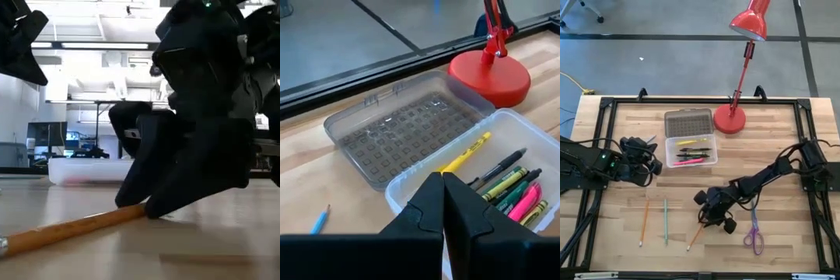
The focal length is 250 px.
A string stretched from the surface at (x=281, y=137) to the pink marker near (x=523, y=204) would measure 32.6 cm.
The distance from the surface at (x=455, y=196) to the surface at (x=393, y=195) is 18.8 cm.
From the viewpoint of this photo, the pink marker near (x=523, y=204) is 28.2 cm away.
